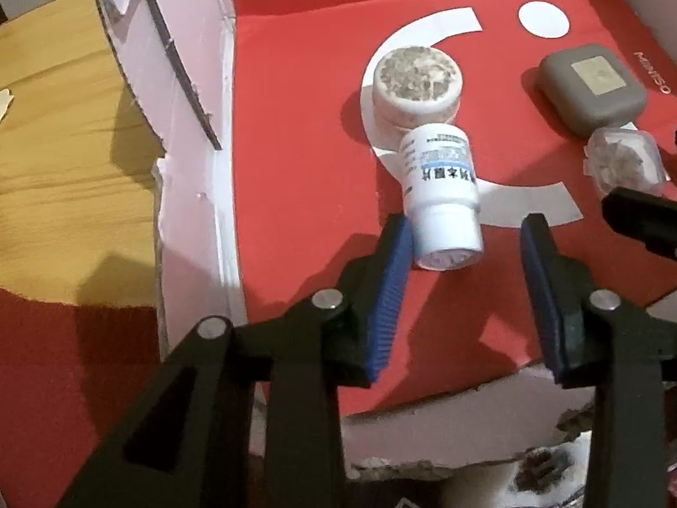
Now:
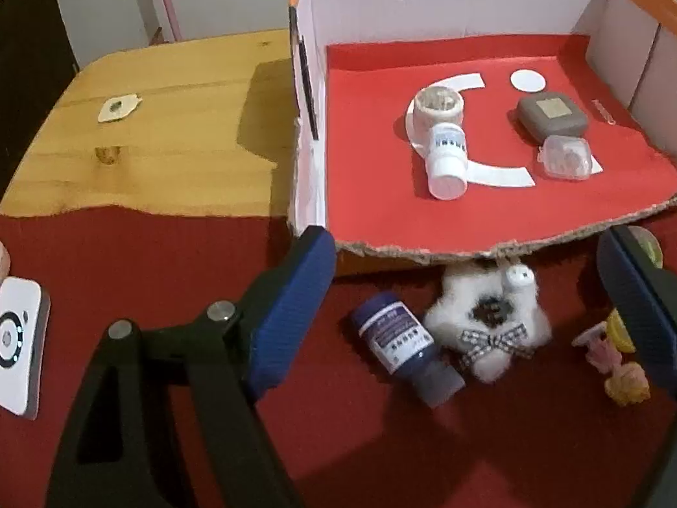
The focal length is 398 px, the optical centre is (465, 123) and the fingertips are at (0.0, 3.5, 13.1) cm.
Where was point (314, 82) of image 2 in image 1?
[202, 53]
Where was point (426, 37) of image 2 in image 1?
out of view
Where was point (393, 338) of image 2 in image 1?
out of view
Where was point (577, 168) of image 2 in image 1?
[639, 181]
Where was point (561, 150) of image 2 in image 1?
[613, 148]
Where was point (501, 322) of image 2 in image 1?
[554, 485]
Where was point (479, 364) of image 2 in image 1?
out of view
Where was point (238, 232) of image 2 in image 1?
[123, 334]
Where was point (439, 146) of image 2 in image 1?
[429, 178]
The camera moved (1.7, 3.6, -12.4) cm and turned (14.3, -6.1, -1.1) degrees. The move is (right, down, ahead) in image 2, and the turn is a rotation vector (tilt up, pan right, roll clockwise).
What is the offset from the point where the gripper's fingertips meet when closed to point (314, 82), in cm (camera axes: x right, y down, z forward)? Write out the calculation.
In image 1: (202, 53)
Lens distortion: too large to triangulate
Depth by eye: about 28.4 cm
Right of the camera: about -11.3 cm
Down from the camera: about -3.1 cm
From the fingertips = (right, down, depth) - fingertips = (-11.3, -3.1, 28.4) - (0.0, 3.5, 13.1) = (-11.3, -6.6, 15.3) cm
Is that point where the fingertips would close? no
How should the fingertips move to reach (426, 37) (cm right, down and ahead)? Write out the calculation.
In image 1: out of view, so can't triangulate
Depth by eye: about 34.8 cm
Right of the camera: about -3.5 cm
Down from the camera: about -7.7 cm
From the fingertips = (right, down, depth) - fingertips = (-3.5, -7.7, 34.8) - (0.0, 3.5, 13.1) = (-3.5, -11.2, 21.7) cm
Is that point where the fingertips would close? no
